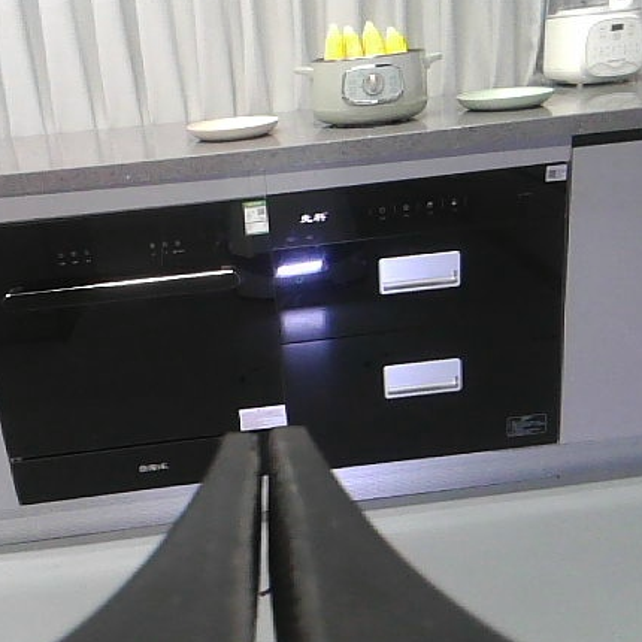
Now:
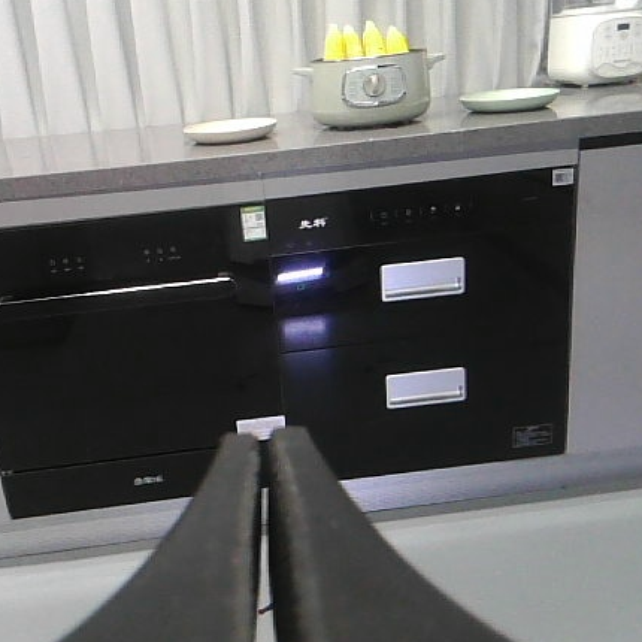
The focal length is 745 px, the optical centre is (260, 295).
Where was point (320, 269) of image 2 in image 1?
[319, 262]
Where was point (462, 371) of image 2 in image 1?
[458, 361]
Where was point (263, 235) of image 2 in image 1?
[265, 229]
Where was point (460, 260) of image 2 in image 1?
[456, 254]
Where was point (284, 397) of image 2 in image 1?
[285, 387]
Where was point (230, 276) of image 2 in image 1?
[233, 269]
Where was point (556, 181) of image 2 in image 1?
[549, 177]
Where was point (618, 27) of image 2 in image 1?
[612, 28]
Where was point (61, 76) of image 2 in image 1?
[68, 76]
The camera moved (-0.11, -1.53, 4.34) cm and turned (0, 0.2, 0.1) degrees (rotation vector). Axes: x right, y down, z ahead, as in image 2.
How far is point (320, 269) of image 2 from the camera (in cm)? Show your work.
In image 1: (319, 262)
Lens distortion: small
With the camera's turn undone = (319, 262) rotated by (0, -0.2, -0.1) degrees = (316, 262)
Shift in y = 262 - 269 = -7 px, too small to triangulate
Depth: about 142.1 cm
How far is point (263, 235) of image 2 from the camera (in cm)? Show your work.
In image 1: (265, 229)
Lens distortion: small
With the camera's turn undone = (265, 229) rotated by (0, -0.2, -0.1) degrees = (262, 229)
Shift in y = 229 - 235 = -6 px, too small to triangulate
Depth: about 139.0 cm
